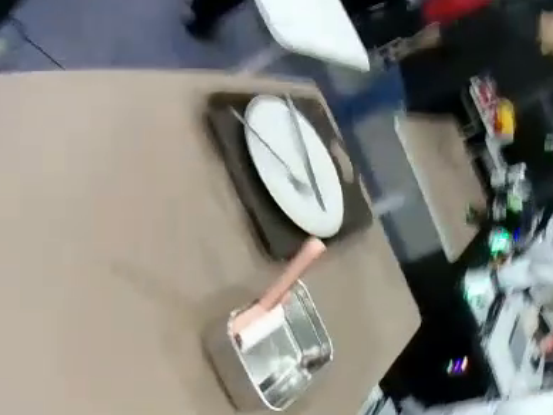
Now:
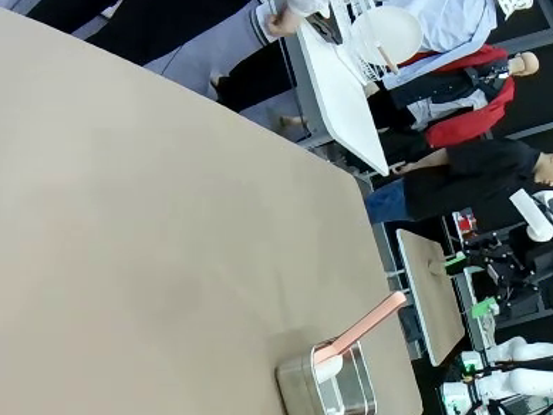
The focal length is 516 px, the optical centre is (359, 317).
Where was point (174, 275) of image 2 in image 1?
[64, 278]
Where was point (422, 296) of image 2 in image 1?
[432, 186]
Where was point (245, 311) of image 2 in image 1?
[160, 286]
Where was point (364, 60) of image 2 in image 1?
out of view
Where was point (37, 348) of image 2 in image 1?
out of view
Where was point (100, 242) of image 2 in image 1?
out of view
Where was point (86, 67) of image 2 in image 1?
out of view
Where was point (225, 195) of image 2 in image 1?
[125, 167]
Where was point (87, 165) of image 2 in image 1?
out of view
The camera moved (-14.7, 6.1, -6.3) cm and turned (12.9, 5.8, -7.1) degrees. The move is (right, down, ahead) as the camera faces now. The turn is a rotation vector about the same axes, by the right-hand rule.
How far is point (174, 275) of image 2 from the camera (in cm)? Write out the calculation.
Same point in image 1: (64, 278)
Lens distortion: too large to triangulate
Depth by eye: about 47.3 cm
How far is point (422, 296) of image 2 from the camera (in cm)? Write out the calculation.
Same point in image 1: (432, 186)
Lens distortion: small
Without the rotation = (432, 186) rotated by (-12.9, -5.8, 7.1) degrees = (386, 312)
Disparity in x = 386 - 422 = -36 px
Pixels from centre = 386 - 359 = 27 px
Depth = (focal length * move right - pixels from centre * move ahead) / disparity = (516 * (-14.7) - 27 * (-6.3)) / (-36) = (-7585.2 - (-170.1)) / (-36) = -7415.1 / (-36) = 206.0 cm
